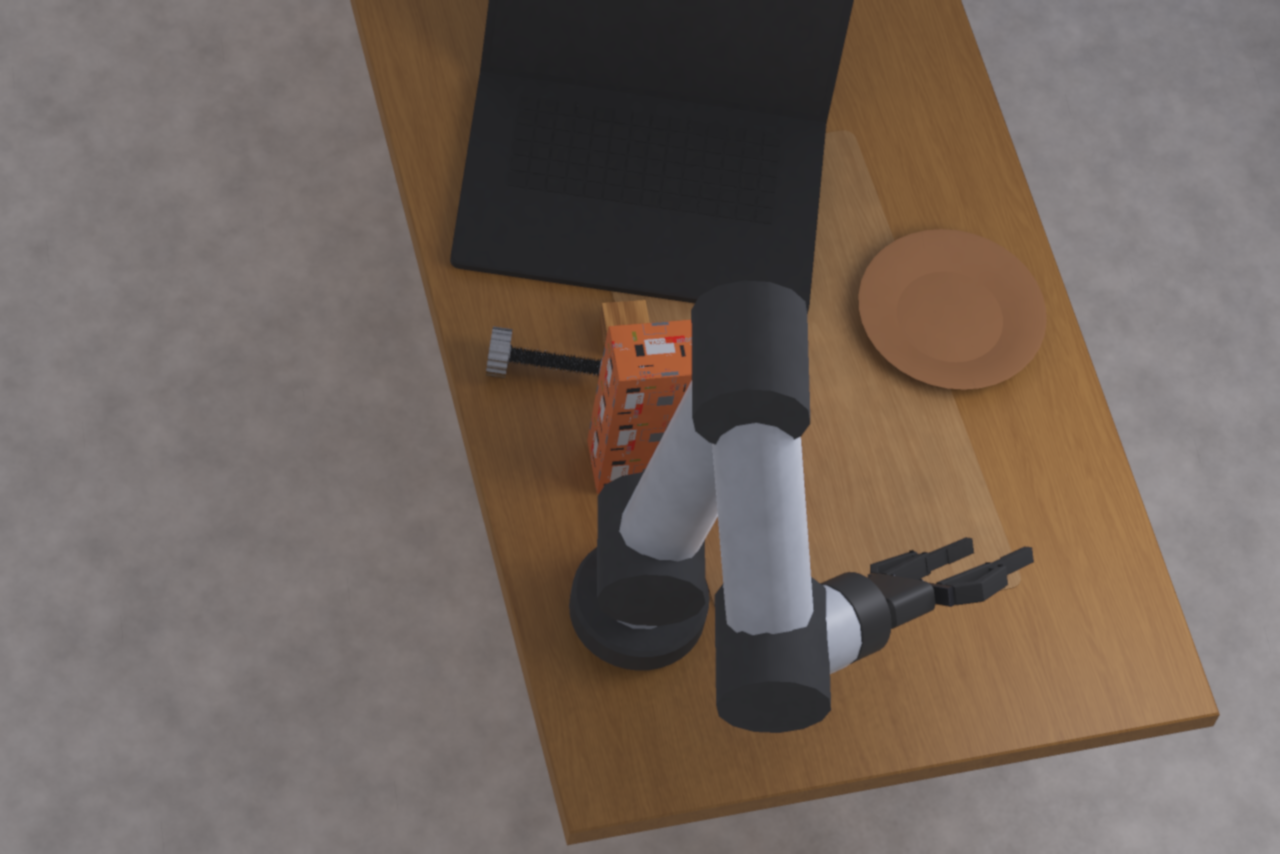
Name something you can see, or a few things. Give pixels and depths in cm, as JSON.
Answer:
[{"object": "laptop", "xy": [650, 143], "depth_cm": 354.1}]

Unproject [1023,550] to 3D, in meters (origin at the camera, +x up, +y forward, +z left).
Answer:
(-0.109, 3.144, -0.340)

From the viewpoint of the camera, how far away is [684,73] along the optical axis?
139.60 inches

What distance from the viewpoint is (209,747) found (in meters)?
3.838

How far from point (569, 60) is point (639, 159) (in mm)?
123

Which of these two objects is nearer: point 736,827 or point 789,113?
point 789,113

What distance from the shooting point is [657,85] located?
3.560 metres

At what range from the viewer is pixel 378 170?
13.955ft

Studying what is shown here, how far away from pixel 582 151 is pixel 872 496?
0.466 metres

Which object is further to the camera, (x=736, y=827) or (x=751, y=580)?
(x=736, y=827)

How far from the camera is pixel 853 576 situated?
3045 millimetres

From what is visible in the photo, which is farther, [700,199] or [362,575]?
[362,575]

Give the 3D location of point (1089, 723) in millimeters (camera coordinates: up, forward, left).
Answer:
(-273, 3272, -415)

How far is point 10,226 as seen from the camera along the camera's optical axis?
4.156m

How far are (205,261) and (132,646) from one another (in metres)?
0.514

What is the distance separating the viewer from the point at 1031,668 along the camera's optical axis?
3295 mm

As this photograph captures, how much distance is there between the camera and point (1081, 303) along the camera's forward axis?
13.990ft

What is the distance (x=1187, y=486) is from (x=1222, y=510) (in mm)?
49
